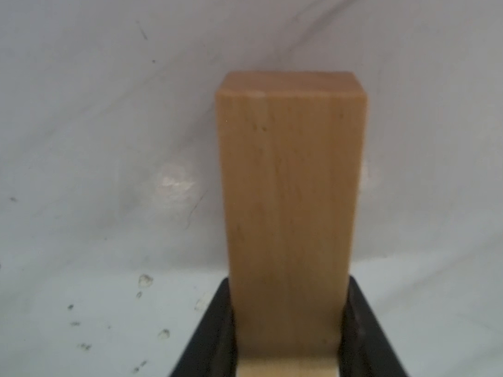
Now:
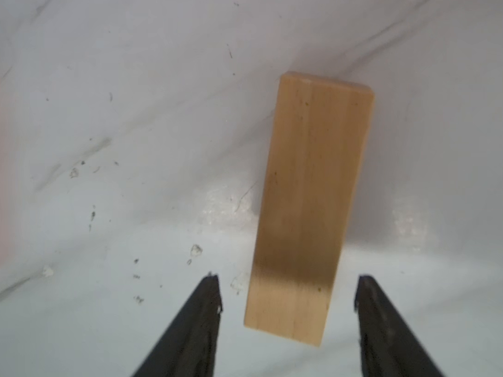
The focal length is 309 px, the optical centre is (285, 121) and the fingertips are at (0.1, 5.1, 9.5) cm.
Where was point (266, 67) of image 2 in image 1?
[197, 47]
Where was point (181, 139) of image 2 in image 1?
[98, 155]
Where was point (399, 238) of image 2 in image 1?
[375, 222]
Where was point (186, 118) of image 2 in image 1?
[97, 127]
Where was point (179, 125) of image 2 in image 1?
[90, 137]
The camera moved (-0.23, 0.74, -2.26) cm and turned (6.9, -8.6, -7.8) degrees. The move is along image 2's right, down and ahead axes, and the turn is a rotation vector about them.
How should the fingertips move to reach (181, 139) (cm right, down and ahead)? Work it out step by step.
In image 1: (98, 155)
Lens distortion: small
Corrected for the turn = (98, 155) rotated by (-6.9, 8.6, 7.8) degrees = (149, 168)
Shift in x = 149 - 181 = -32 px
Pixels from centre = 149 - 285 = -136 px
Depth = (focal length * move right - pixels from centre * move ahead) / shift = (309 * (-0.23) - (-136) * (-2.26)) / (-32) = (-71.07 - 307.36) / (-32) = -378.43 / (-32) = 11.8 cm
Right of the camera = (x - centre x) * depth / focal length = (181 - 285) * 11.8 / 309 = -4.0 cm
Down from the camera = (y - centre y) * depth / focal length = (139 - 121) * 11.8 / 309 = 0.7 cm
From the fingertips = (right, down, depth) - fingertips = (-4.0, 0.7, 11.8) - (0.1, 5.1, 9.5) = (-4.1, -4.4, 2.3) cm
Would the fingertips close on that exact spot? no
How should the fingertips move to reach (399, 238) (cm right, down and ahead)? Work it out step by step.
In image 1: (375, 222)
Lens distortion: small
Corrected for the turn = (375, 222) rotated by (-6.9, 8.6, 7.8) degrees = (415, 288)
Shift in y = 288 - 238 = 50 px
Pixels from centre = 288 - 121 = 167 px
Depth = (focal length * move down - pixels from centre * move ahead) / shift = (309 * 0.74 - 167 * (-2.26)) / 50 = (228.66 - (-377.42)) / 50 = 606.08 / 50 = 12.1 cm
Right of the camera ~ 4.5 cm
Down from the camera ~ 4.3 cm
From the fingertips = (right, down, depth) - fingertips = (4.5, 4.3, 12.1) - (0.1, 5.1, 9.5) = (4.4, -0.8, 2.6) cm
Would the fingertips close on that exact spot? no
